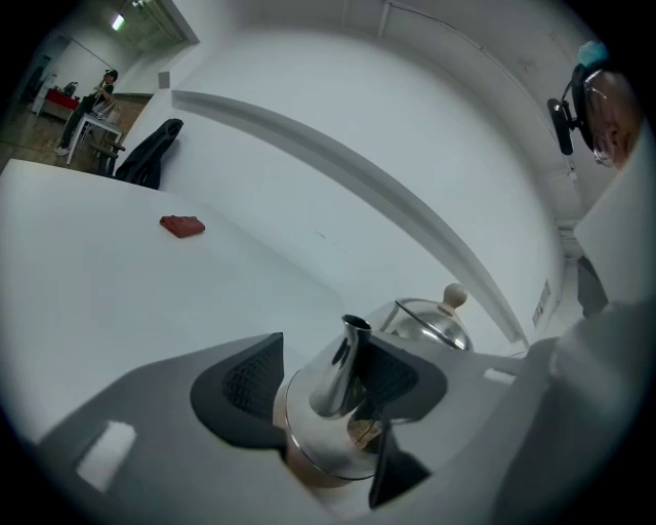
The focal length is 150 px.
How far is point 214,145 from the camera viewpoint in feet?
2.685

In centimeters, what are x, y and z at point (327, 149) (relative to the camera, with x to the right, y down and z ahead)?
(-0.1, -69.4, 83.0)

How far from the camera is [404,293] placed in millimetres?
964

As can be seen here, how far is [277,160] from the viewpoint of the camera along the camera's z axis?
0.852m

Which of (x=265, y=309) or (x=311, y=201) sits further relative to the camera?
(x=311, y=201)

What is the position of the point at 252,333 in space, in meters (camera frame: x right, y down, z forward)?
(-0.133, 0.128, 0.244)

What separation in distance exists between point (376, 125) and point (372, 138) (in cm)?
11.1

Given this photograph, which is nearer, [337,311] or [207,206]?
[337,311]

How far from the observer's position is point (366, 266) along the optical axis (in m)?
0.941

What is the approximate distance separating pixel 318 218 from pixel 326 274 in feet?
1.115

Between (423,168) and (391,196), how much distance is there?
26.1 cm

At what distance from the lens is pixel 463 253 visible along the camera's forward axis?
881 mm

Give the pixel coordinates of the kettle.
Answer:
[318, 443]

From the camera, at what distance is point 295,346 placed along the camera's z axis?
283 millimetres

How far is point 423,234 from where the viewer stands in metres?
0.917

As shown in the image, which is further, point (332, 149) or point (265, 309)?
point (332, 149)

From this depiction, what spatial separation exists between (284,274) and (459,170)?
1.249 m

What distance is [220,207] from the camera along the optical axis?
0.880m
